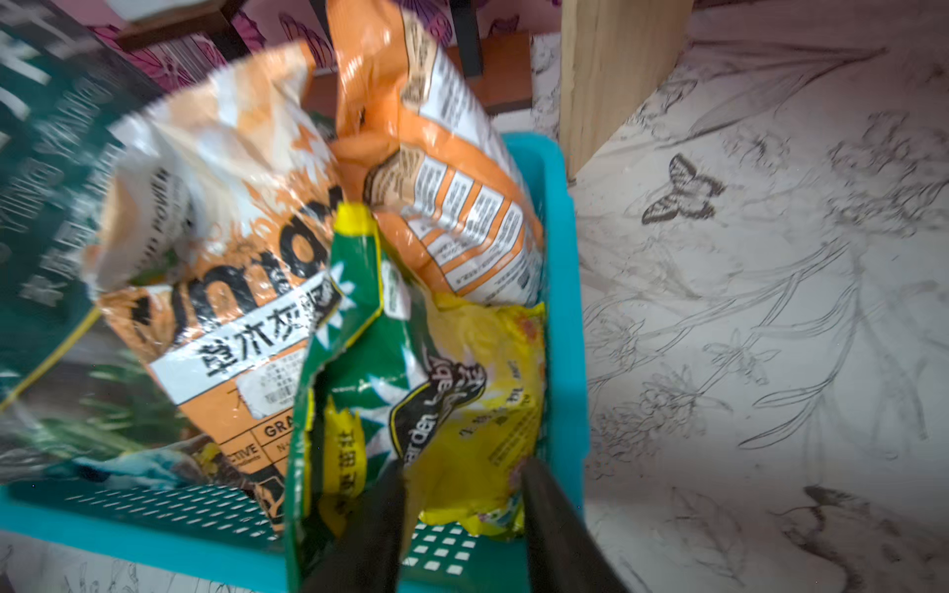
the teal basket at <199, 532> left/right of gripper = left
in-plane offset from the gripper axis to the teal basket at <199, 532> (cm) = 13 to the left and 9 down
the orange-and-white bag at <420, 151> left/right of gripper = left
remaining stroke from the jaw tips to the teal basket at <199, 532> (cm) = 4
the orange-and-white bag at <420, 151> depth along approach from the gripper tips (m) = 0.11
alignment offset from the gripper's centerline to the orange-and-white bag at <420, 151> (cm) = 2 to the left and 7 up
